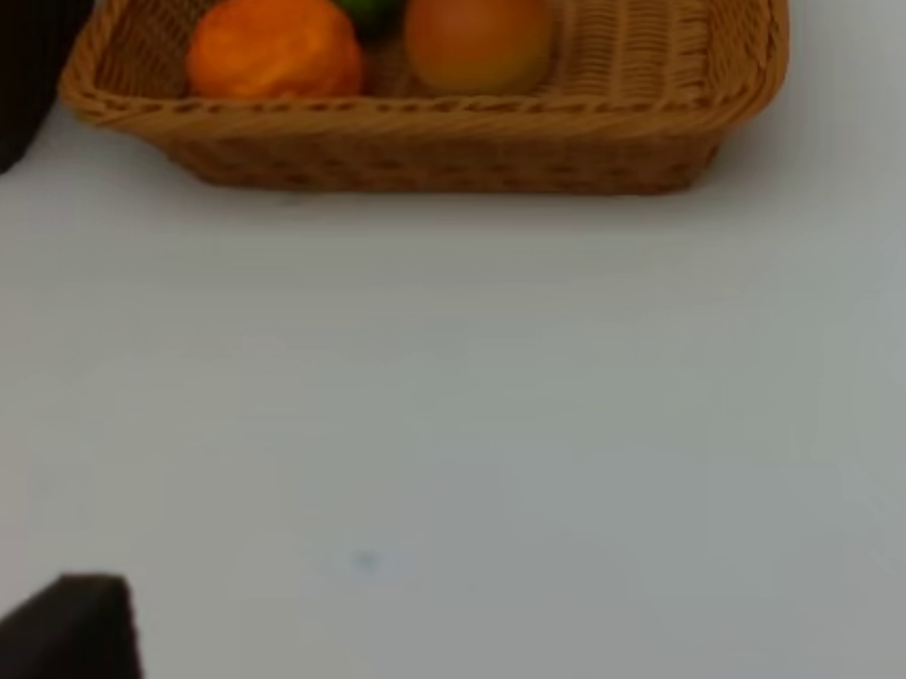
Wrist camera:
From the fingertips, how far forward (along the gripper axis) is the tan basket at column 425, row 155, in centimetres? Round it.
41 cm
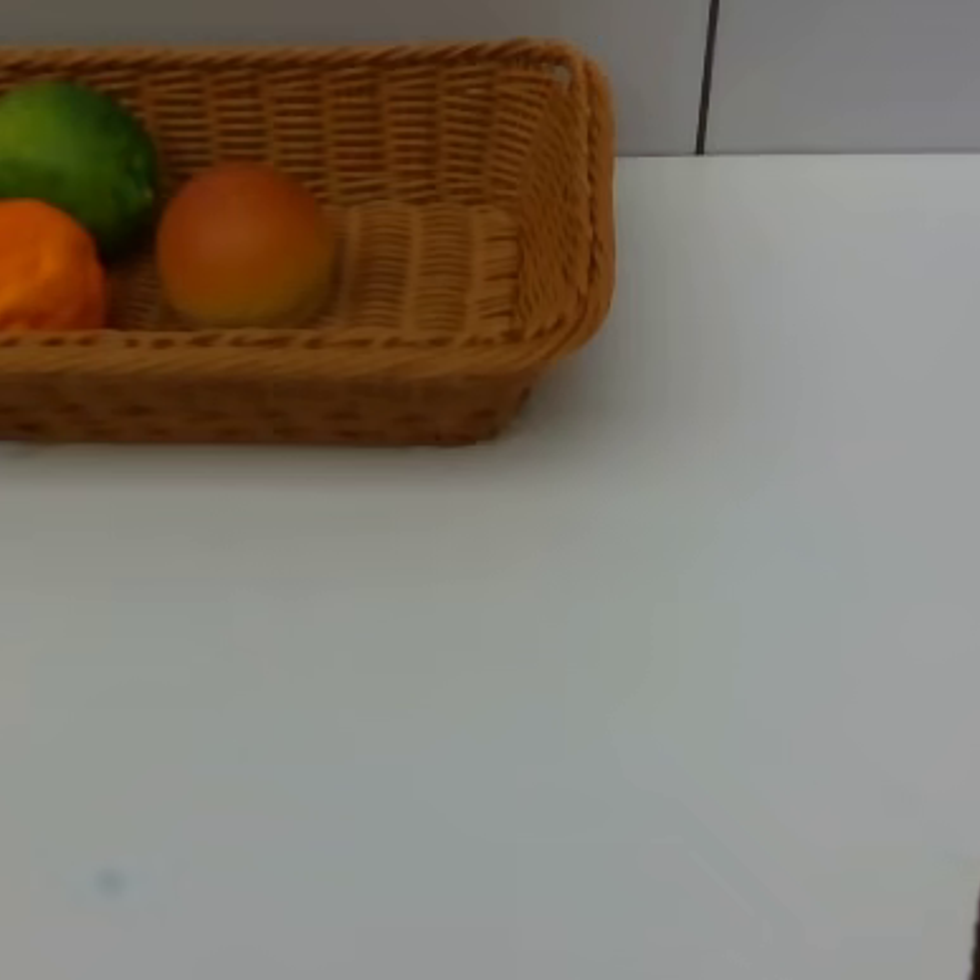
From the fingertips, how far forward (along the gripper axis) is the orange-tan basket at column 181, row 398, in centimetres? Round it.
41 cm
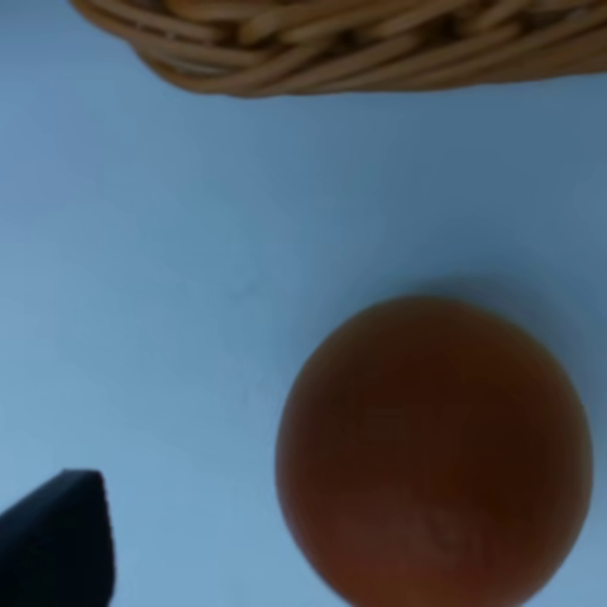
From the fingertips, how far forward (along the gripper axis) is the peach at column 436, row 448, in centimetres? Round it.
2 cm
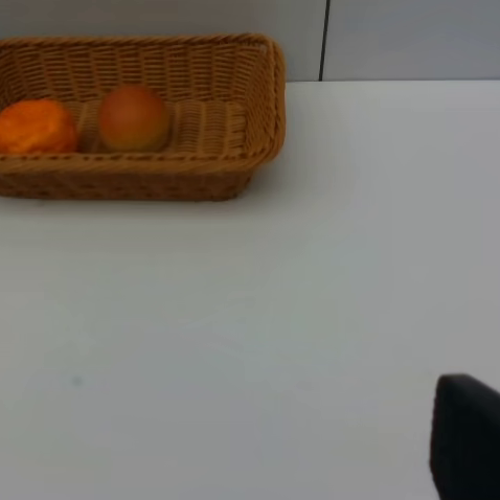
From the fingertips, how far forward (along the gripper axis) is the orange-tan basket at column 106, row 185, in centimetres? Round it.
42 cm
